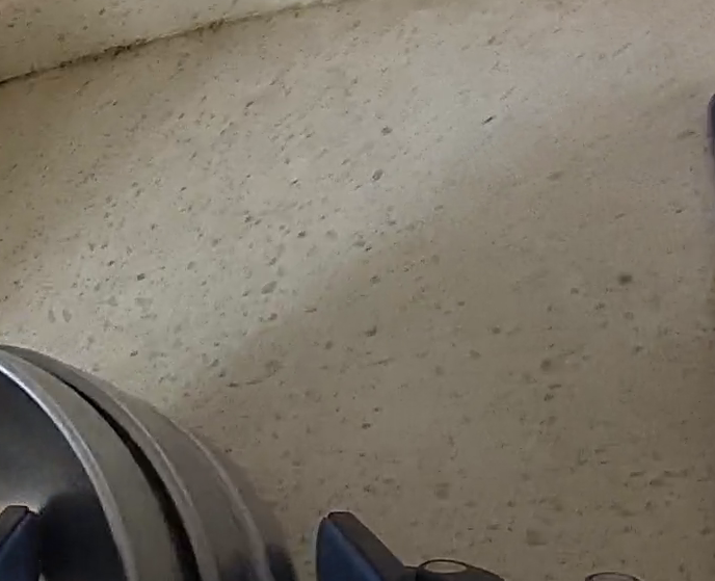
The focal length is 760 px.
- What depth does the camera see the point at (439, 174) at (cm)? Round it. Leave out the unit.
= 22
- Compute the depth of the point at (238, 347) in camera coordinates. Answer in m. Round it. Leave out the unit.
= 0.22
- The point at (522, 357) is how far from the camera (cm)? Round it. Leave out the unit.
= 19
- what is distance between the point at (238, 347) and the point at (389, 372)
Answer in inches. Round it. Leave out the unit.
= 2
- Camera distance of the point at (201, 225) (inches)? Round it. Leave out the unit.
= 9
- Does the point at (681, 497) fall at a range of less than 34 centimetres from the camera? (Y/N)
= Y
